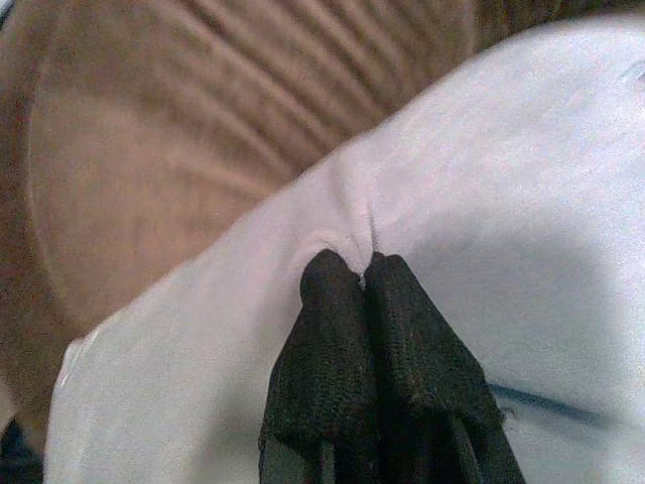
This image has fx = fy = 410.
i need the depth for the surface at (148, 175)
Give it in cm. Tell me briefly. 34.5 cm or so.
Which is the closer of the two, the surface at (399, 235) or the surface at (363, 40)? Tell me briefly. The surface at (399, 235), by the look of it.
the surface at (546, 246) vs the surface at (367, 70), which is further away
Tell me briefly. My answer is the surface at (367, 70).
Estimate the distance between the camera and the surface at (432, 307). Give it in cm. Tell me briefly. 7.3 cm from the camera.
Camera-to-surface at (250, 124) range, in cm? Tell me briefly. About 41.0 cm from the camera.
